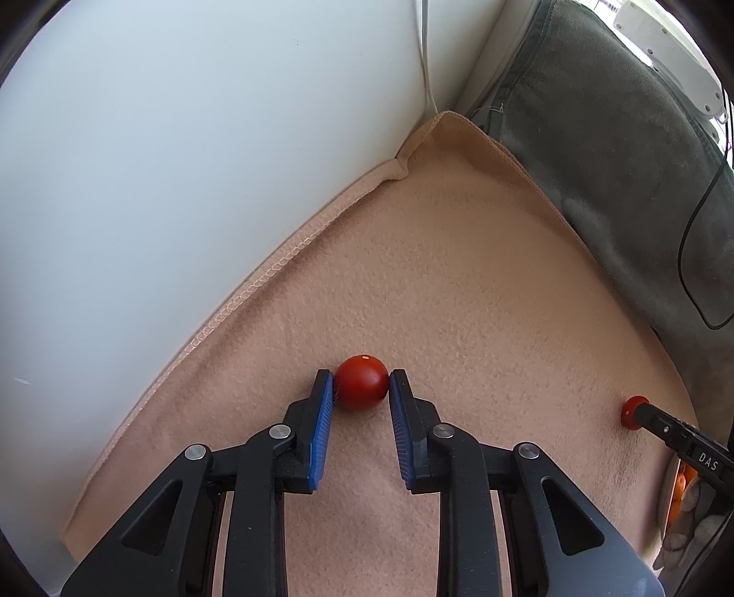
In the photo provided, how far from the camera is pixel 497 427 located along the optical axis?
0.132 metres

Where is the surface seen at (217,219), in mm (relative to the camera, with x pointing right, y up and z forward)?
(-50, 30, 85)

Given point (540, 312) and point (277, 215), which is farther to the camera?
point (540, 312)

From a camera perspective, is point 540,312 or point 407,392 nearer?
point 407,392

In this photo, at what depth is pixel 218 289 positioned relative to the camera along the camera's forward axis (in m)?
0.112

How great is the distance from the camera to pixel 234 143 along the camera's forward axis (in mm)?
69

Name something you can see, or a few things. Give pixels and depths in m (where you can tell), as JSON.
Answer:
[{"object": "small red tomato", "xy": [361, 382], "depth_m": 0.107}, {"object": "grey cushion", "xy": [597, 152]}, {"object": "tan blanket", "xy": [459, 257], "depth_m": 0.169}, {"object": "white panel", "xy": [161, 161], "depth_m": 0.051}]

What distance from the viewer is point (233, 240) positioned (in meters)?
0.101

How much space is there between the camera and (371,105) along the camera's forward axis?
0.111 metres

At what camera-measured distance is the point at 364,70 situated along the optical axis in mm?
85

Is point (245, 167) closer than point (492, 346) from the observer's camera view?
Yes

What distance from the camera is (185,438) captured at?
9.9 centimetres

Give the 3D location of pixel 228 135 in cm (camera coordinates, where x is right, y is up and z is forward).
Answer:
(-3.8, 4.9, 6.4)

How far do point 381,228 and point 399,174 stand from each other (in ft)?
0.165

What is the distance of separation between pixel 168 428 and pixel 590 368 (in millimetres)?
271

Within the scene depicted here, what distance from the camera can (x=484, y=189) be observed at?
0.198 metres

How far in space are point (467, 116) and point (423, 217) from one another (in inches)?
4.90

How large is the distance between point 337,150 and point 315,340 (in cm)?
9.1
